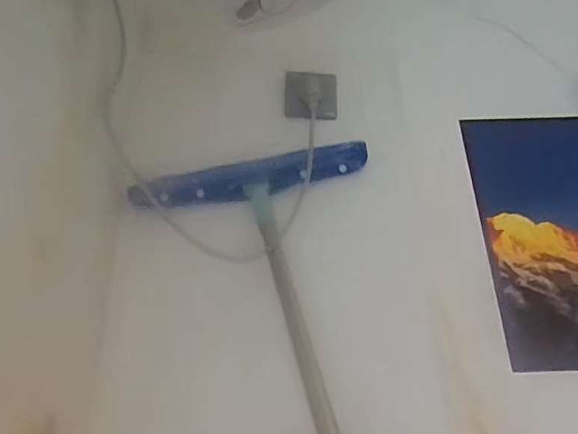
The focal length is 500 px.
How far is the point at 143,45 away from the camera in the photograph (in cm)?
80.2

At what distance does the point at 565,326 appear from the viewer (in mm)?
688

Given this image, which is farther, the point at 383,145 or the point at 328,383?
the point at 383,145

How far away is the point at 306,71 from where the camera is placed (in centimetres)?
84.0

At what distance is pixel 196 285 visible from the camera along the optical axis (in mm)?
784

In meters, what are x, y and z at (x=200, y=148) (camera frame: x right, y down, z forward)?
(-0.145, -0.113, 0.824)

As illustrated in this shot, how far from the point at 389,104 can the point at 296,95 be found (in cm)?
15.4

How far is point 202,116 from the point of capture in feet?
2.708

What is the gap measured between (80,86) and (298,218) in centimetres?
33.9

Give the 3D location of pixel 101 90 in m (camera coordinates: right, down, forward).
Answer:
(-0.245, -0.164, 0.655)

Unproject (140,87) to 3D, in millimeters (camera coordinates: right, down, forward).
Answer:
(-239, -209, 808)

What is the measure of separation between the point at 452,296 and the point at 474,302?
2.9cm

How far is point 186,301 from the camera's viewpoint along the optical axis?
2.540ft

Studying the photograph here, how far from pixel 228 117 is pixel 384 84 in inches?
10.52

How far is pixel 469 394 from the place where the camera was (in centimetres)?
65.4

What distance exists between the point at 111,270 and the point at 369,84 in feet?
1.656

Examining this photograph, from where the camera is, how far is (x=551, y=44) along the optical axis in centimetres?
88.6

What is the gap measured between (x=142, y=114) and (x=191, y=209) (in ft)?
0.659

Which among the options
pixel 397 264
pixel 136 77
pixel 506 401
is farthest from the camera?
pixel 136 77

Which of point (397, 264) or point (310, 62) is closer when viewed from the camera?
point (397, 264)

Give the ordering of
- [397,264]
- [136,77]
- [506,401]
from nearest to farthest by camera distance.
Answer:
1. [506,401]
2. [397,264]
3. [136,77]

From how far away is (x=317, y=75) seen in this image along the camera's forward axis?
0.810 meters
